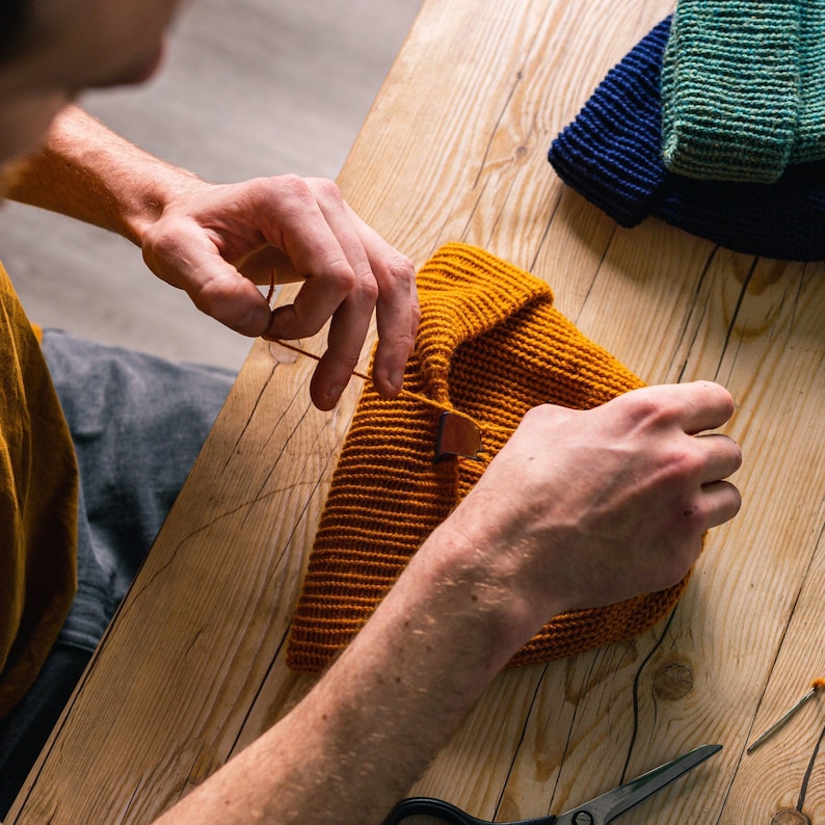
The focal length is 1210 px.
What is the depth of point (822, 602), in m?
0.609
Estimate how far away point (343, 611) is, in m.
0.599
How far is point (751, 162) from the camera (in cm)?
62.7
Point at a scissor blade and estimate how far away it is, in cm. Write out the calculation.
Position in the image: (640, 787)
Edges: (559, 824), (719, 745)
Size in pixels = √((719 - 559)² + (824 - 745)²) = 178 px
Actual size ≈ 8.5 cm
Depth = focal length × actual size / size in pixels = 1210 × 8.5 / 178 = 57.8 cm
